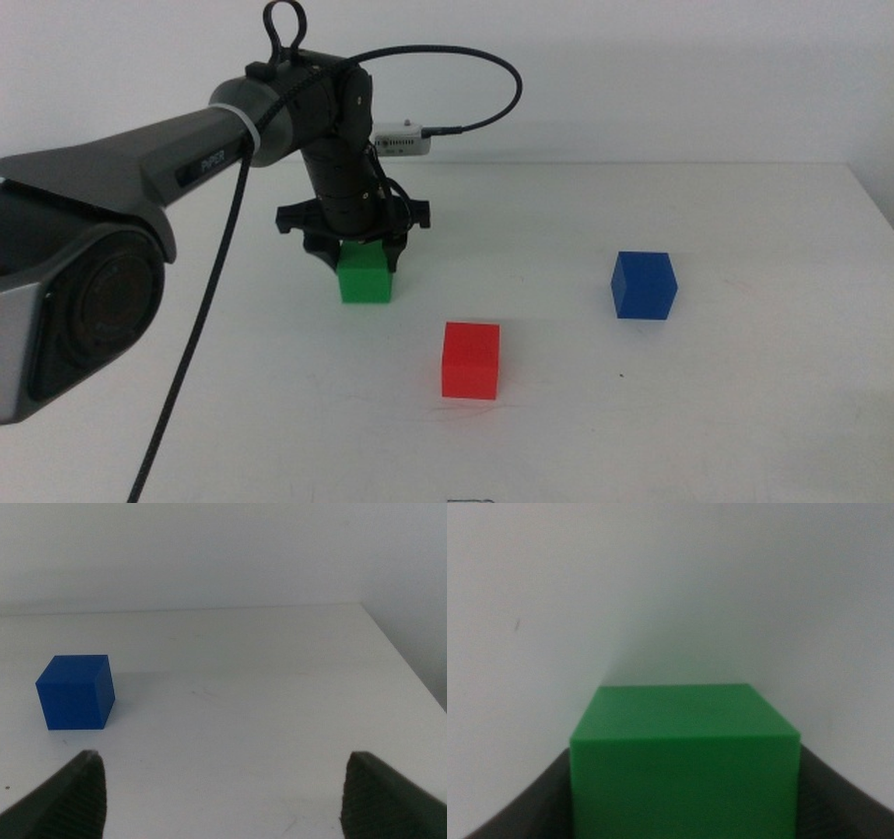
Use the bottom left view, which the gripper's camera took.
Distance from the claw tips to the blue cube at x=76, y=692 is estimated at 0.295 meters.
